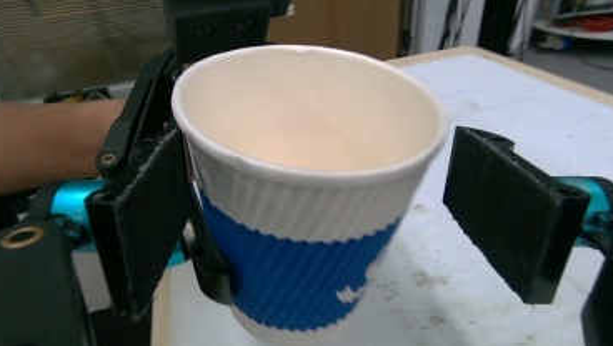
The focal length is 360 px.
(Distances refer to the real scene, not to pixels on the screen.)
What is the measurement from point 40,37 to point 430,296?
202.6 centimetres

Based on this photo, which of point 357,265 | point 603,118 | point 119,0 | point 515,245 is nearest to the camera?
point 515,245

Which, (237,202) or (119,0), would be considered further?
(119,0)

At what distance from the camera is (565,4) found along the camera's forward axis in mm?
2369

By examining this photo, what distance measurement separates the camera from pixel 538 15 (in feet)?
7.783

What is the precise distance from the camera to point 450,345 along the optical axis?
0.215 meters

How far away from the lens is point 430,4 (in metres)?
1.839

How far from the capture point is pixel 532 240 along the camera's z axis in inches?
3.10

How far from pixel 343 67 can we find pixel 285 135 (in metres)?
0.035

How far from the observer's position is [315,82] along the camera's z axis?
0.464 ft

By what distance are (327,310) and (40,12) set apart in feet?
6.657

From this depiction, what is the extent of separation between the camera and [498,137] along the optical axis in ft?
0.317

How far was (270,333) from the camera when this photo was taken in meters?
0.129

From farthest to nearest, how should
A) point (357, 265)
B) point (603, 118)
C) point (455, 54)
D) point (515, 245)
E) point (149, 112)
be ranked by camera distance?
point (455, 54) → point (603, 118) → point (149, 112) → point (357, 265) → point (515, 245)

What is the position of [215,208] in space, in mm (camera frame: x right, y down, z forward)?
(-24, 10, 96)

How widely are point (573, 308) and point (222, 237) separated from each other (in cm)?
23.2

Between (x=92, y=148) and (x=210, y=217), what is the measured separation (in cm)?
23.5

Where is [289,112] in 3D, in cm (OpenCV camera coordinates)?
(-0.7, -2.4, 14.4)

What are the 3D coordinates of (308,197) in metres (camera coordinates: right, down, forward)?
(0.000, 0.006, 0.089)

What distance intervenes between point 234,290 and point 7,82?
2133 millimetres

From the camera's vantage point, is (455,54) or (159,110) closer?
(159,110)

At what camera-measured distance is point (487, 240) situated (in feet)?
0.307

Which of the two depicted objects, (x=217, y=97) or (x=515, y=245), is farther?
(x=217, y=97)
